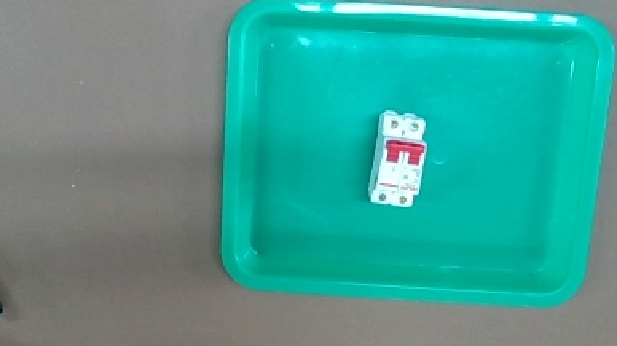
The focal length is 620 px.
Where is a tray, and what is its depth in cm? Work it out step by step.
Pixel: (509, 86)
Opposite edges: (225, 141), (599, 163)
Apparent size = √((599 − 225)² + (163 − 141)²) = 375 px
Physical size ≈ 32.9 cm
Distance = focal length × physical size / apparent size = 620 × 32.9 / 375 = 54.4 cm
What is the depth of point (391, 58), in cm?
55.6
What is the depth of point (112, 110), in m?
0.572
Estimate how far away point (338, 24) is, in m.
0.545
